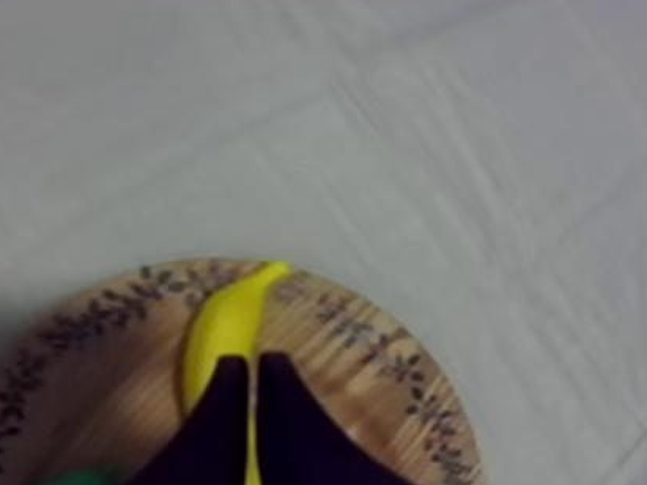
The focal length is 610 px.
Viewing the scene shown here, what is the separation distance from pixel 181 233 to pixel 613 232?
0.331m

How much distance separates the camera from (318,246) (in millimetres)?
379

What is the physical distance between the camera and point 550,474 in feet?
1.255

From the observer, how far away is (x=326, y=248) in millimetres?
380

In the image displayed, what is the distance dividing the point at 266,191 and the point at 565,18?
1.119 ft

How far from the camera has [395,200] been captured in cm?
40.3

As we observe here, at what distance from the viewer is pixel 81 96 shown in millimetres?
358

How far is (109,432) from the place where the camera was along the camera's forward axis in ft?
1.027

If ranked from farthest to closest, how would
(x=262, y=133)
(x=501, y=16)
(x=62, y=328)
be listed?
(x=501, y=16), (x=262, y=133), (x=62, y=328)

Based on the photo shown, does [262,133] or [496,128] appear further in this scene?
[496,128]

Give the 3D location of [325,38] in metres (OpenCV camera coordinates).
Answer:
(0.004, -0.147, 0.423)

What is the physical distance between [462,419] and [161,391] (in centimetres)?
18.4

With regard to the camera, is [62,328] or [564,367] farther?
[564,367]

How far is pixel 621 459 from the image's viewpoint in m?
0.401

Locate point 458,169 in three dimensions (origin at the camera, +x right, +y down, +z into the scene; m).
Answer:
(0.096, -0.052, 0.424)

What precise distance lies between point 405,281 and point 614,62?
318 millimetres

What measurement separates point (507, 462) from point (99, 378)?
265 millimetres

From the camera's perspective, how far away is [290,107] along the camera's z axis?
40.0 cm

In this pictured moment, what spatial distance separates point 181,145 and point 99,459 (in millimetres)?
196

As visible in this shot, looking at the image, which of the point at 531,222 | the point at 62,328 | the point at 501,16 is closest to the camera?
the point at 62,328

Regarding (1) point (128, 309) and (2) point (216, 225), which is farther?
(2) point (216, 225)

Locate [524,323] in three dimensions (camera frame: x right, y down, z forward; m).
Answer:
(0.141, 0.055, 0.405)

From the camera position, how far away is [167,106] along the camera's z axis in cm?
37.4
